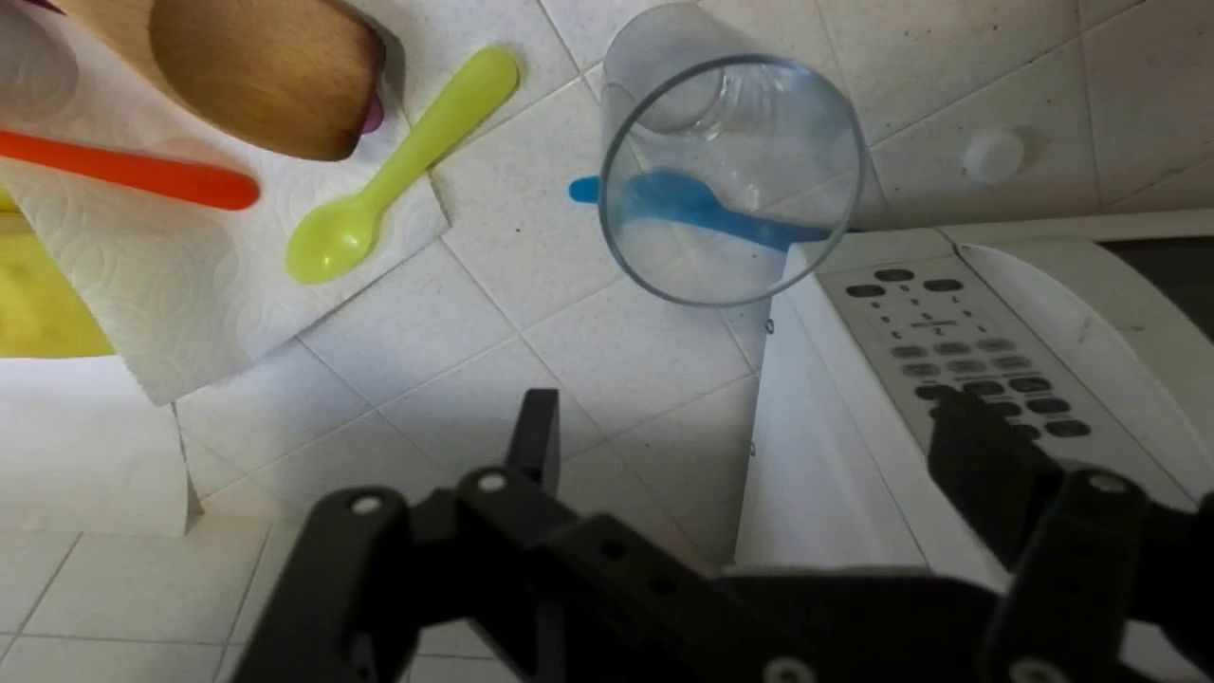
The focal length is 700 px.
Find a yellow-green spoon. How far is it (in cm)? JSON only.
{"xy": [335, 235], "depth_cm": 35.4}
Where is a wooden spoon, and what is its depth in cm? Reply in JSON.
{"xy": [263, 63], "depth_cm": 29.2}
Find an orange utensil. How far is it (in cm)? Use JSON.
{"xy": [200, 183], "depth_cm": 33.0}
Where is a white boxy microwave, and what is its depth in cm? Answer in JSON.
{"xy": [1039, 314], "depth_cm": 29.2}
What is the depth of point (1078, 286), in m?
0.277
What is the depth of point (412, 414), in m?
0.444
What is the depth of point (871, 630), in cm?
8.6
